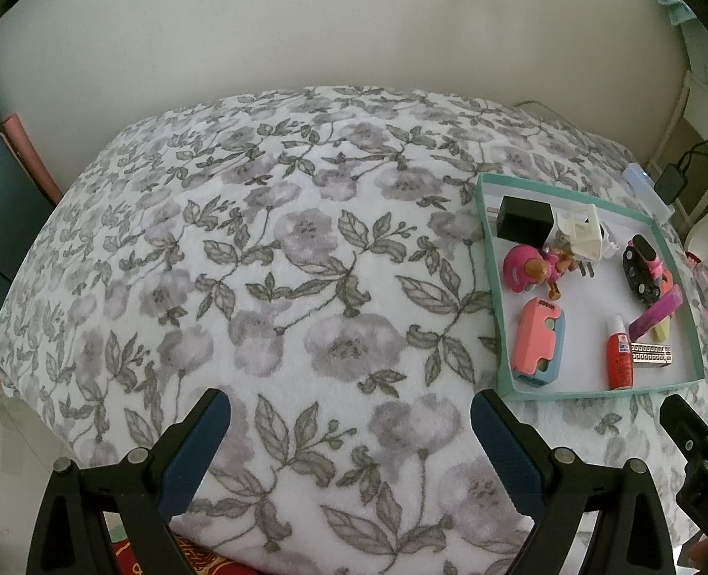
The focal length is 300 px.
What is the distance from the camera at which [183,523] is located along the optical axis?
6.34 inches

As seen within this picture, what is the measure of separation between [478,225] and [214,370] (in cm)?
28.9

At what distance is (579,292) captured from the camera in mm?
242

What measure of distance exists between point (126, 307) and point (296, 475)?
0.260 metres

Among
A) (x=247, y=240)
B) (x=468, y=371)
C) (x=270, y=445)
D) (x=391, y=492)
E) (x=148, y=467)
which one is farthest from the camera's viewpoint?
(x=247, y=240)

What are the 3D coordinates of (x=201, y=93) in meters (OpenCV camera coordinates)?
(-0.357, -0.472, 0.553)

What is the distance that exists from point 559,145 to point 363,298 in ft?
1.409

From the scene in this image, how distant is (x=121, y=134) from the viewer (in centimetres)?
57.5

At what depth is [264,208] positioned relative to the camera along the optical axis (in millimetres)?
328

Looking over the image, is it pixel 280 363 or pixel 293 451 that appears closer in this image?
pixel 293 451

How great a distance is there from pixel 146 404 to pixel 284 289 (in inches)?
6.80

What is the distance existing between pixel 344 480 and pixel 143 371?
211 mm

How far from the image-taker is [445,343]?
233mm

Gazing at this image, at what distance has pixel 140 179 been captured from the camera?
411mm

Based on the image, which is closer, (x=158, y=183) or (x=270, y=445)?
(x=270, y=445)

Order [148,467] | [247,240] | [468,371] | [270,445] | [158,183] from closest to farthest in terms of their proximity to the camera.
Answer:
[148,467] → [270,445] → [468,371] → [247,240] → [158,183]

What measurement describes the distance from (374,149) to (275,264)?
0.678ft

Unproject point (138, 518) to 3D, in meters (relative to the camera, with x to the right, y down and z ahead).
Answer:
(-0.047, 0.050, 0.039)

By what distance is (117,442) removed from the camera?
196 millimetres

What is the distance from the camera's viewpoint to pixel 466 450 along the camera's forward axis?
7.41 inches

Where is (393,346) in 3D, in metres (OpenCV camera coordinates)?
(0.031, 0.046, 0.236)

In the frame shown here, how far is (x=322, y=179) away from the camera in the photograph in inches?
13.62

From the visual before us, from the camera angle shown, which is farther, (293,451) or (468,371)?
(468,371)
